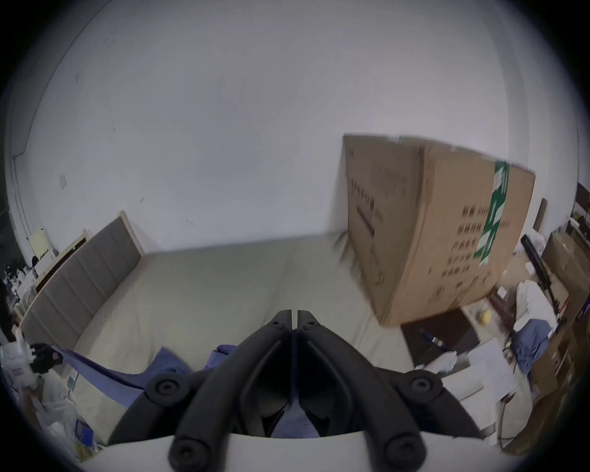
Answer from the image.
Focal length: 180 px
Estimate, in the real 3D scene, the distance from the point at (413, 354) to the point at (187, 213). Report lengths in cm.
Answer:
Around 124.1 cm
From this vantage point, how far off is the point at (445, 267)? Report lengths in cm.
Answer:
Around 34.0 cm
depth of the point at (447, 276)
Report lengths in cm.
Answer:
Around 35.6 cm
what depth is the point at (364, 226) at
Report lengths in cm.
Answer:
Around 63.8 cm
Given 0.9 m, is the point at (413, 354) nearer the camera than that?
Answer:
Yes
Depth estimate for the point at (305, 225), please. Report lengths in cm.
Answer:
Around 97.9 cm
